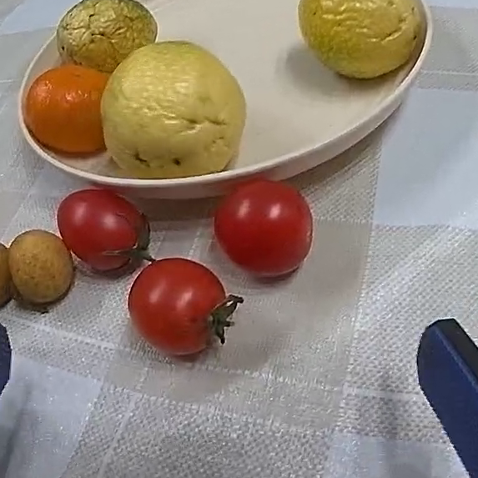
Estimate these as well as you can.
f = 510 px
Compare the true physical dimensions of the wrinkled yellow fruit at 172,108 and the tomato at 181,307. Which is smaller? the tomato
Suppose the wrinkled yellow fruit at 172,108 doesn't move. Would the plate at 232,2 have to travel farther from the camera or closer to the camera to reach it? closer
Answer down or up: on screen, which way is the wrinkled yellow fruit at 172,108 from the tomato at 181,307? up
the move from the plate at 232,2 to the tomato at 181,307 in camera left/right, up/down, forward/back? 0.021 metres left, then 0.147 metres down, then 0.150 metres back
